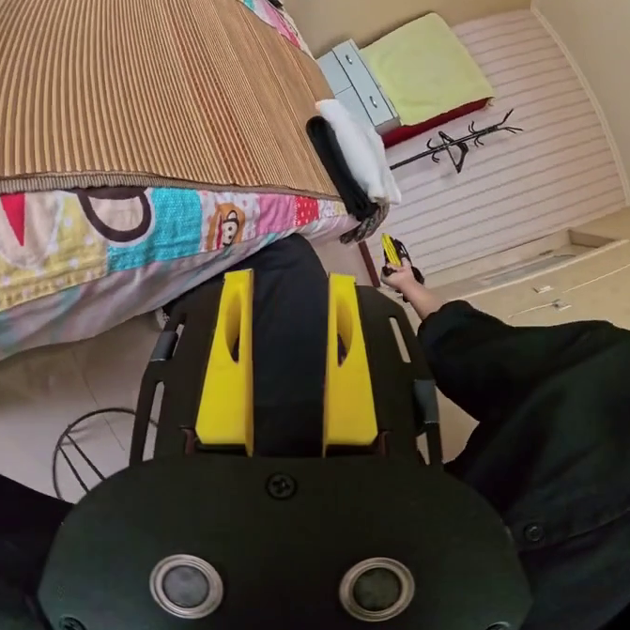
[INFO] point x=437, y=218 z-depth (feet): 8
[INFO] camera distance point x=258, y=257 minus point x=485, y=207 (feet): -6
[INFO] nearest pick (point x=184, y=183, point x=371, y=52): point x=184, y=183
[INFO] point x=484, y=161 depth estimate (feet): 6
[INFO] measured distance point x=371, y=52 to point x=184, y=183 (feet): 9
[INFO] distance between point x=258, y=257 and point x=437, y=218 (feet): 8
